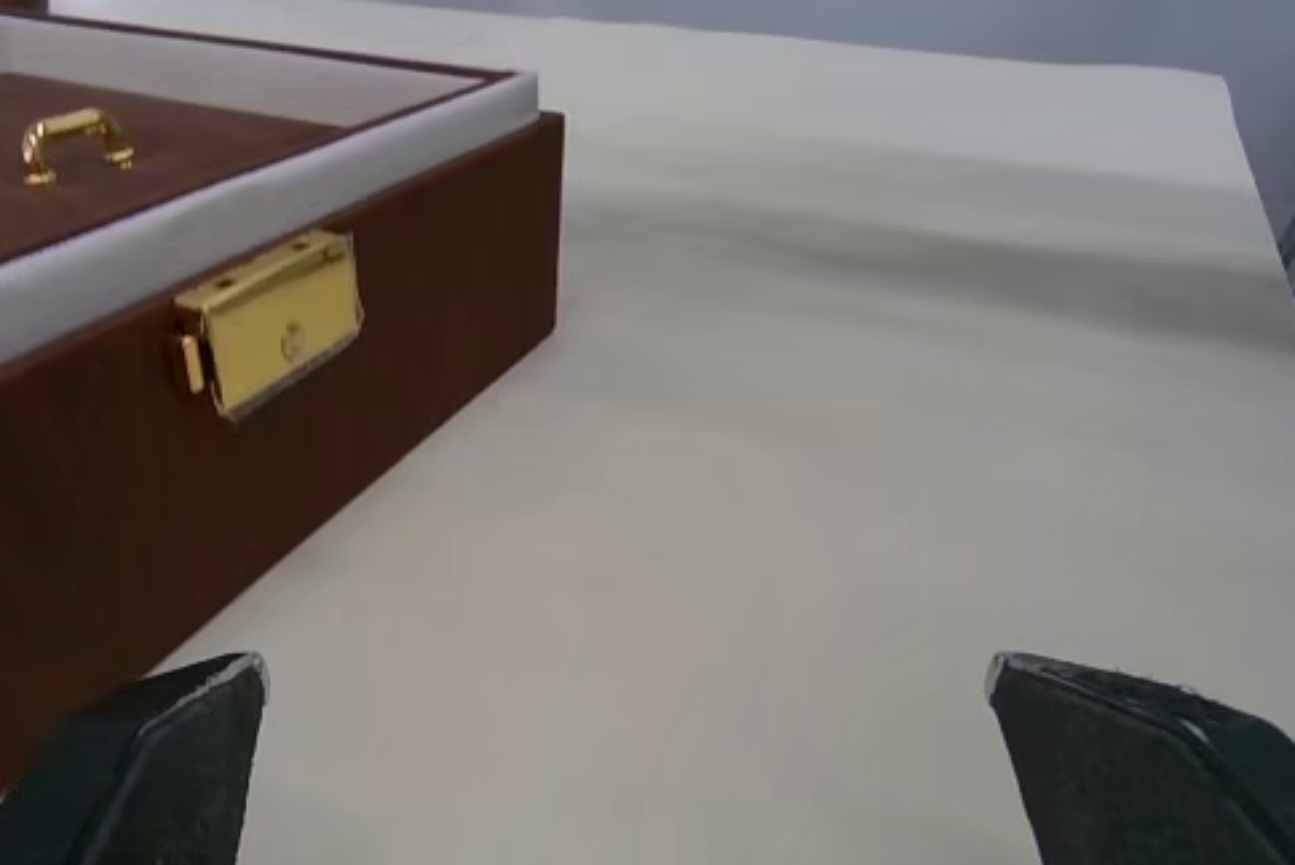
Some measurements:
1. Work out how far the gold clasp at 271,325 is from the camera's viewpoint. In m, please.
0.151 meters.
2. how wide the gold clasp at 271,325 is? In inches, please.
0.7 inches.
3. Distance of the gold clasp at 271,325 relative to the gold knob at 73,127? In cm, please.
4.1 centimeters.
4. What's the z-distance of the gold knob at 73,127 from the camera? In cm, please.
15.2 centimeters.
